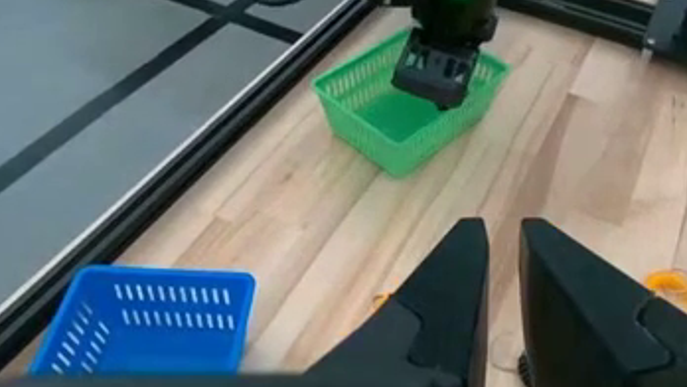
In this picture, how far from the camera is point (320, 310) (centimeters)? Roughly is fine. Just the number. 48
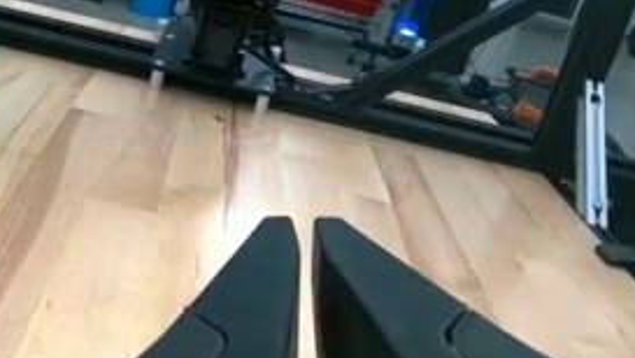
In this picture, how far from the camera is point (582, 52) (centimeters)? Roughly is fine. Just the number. 78
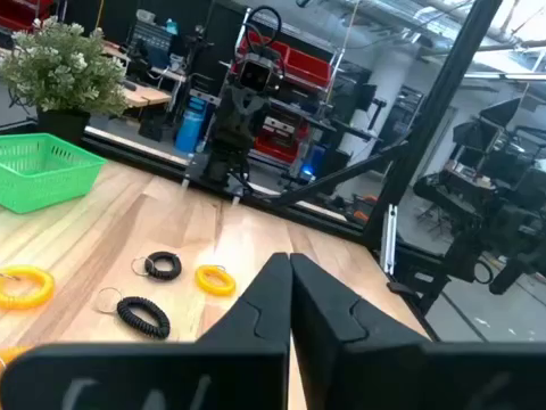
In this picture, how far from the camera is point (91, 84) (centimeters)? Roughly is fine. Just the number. 59
